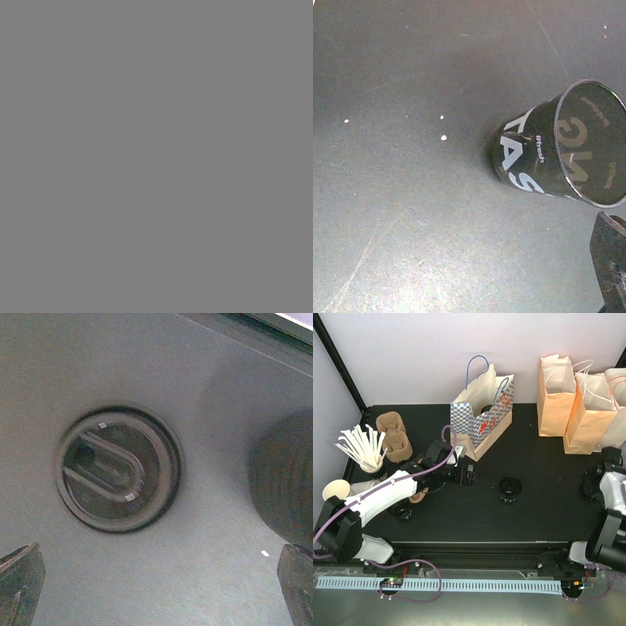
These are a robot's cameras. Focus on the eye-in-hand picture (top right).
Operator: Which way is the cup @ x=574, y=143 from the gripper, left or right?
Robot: right
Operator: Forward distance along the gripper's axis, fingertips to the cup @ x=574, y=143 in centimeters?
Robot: 17.1
